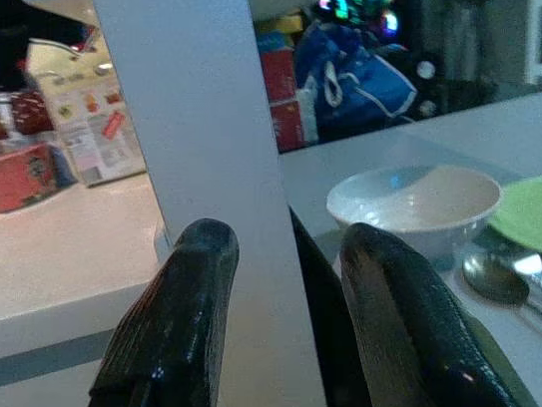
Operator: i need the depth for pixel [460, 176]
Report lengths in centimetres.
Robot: about 42.4 centimetres
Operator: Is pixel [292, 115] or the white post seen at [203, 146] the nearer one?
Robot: the white post seen at [203, 146]
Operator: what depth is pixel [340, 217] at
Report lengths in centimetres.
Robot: about 38.7 centimetres
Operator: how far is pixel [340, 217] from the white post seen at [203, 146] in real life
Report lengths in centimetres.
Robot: about 17.3 centimetres
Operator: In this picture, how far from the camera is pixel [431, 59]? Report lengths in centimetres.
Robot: about 115.4 centimetres
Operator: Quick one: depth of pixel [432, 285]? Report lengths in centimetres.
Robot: about 7.0 centimetres
